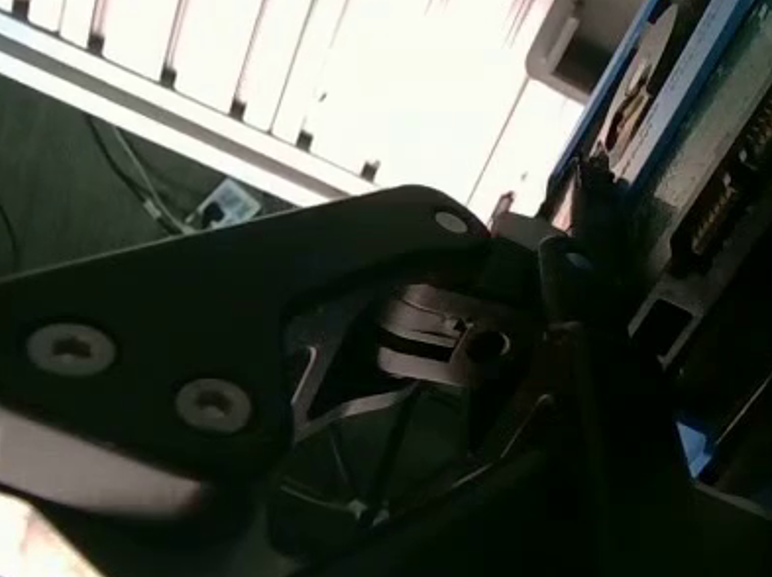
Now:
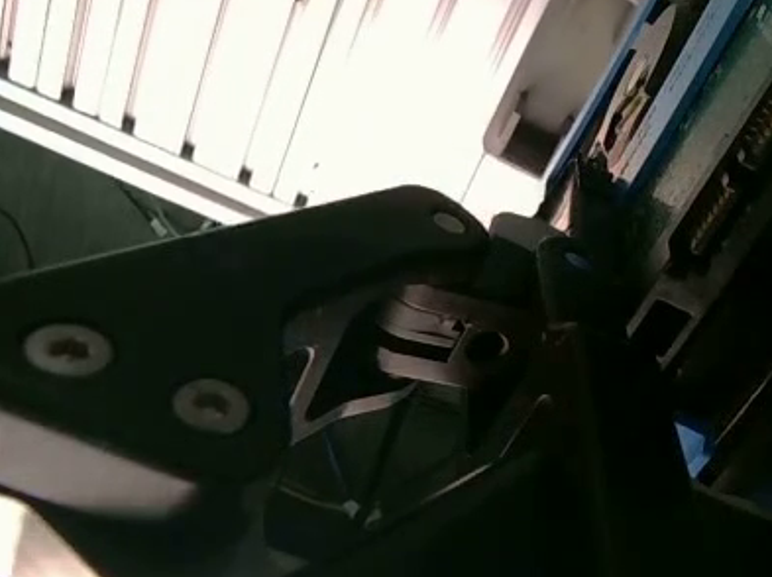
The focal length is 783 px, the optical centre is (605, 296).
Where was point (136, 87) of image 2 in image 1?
[105, 5]
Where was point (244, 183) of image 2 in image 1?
[237, 117]
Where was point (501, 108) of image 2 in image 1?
[551, 21]
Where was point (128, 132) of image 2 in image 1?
[97, 53]
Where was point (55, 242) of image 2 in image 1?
[43, 225]
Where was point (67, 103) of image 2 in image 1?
[21, 15]
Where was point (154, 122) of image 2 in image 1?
[127, 40]
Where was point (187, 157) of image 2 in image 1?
[168, 86]
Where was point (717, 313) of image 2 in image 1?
moved
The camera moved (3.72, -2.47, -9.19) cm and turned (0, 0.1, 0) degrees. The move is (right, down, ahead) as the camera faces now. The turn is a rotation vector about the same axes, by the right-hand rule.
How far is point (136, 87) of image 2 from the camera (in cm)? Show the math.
Match in image 1: (105, 5)
Lens distortion: too large to triangulate
Depth by eye ~ 50.7 cm
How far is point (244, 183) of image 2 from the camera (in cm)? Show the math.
Match in image 1: (237, 117)
Lens distortion: small
Without the rotation = (237, 117) rotated by (0, -0.1, 0) degrees = (235, 117)
Disparity in y = 117 - 183 = -66 px
Pixels from centre = 117 - 296 = -179 px
Depth = (focal length * move down - pixels from centre * move ahead) / disparity = (783 * (-2.47) - (-179) * (-9.19)) / (-66) = (-1934.01 - 1645.01) / (-66) = -3579.02 / (-66) = 54.2 cm
